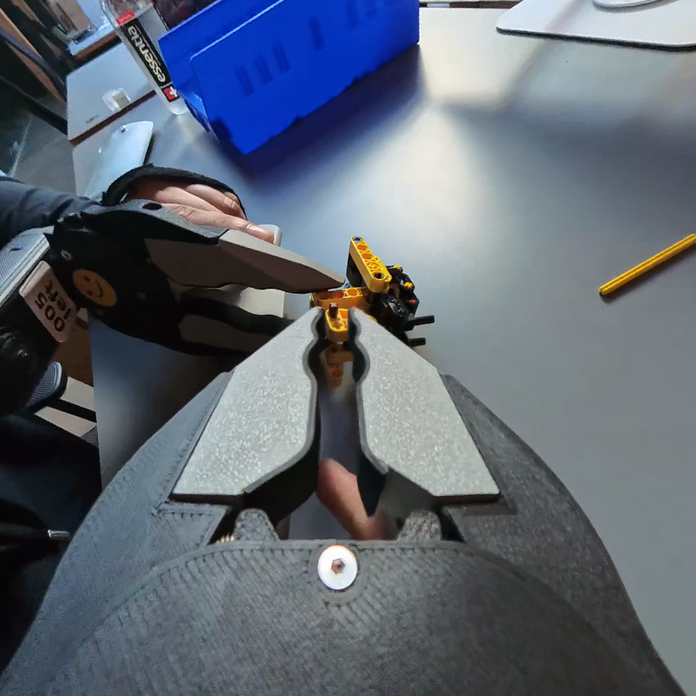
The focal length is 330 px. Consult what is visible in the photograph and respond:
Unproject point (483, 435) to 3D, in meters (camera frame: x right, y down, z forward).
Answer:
(0.032, 0.021, 0.079)

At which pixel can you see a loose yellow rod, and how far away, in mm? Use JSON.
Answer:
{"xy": [648, 265], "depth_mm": 172}

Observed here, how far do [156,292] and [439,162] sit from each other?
24.3 cm

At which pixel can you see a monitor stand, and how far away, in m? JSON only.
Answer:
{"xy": [622, 7], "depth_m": 0.303}

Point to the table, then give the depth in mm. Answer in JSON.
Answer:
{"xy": [538, 163], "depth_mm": 241}

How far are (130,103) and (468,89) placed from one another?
0.77m

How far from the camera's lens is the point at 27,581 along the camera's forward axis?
217 millimetres

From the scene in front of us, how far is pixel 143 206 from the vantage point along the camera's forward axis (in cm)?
15.8

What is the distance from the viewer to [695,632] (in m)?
0.11

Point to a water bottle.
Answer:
[144, 45]

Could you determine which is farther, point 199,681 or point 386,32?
point 386,32

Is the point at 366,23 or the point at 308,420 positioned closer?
the point at 308,420

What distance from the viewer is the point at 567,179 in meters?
0.23

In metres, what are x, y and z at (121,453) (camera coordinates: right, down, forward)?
(-0.153, 0.071, 0.216)

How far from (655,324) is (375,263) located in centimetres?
13.6

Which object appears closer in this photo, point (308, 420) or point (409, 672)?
point (409, 672)

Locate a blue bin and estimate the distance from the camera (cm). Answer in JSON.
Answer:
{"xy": [305, 58], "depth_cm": 35.4}

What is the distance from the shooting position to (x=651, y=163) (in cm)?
21.1

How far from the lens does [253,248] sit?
15.9 centimetres

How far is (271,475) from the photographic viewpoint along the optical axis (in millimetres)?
67

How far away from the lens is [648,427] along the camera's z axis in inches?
5.56

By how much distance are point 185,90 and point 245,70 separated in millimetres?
206

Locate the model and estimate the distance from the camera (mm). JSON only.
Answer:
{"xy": [373, 286], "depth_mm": 155}
